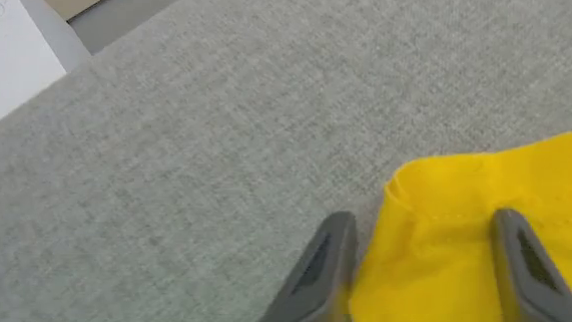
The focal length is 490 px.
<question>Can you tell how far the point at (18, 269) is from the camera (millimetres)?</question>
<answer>Around 107 mm.</answer>
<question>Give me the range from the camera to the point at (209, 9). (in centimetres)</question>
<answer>Roughly 13.1 cm.</answer>
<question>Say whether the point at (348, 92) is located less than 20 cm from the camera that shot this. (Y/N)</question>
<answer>Y</answer>
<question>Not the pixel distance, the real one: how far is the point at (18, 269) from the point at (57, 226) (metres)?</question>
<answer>Roughly 0.011 m in a straight line.</answer>
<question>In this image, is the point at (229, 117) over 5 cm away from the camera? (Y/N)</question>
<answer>Y</answer>
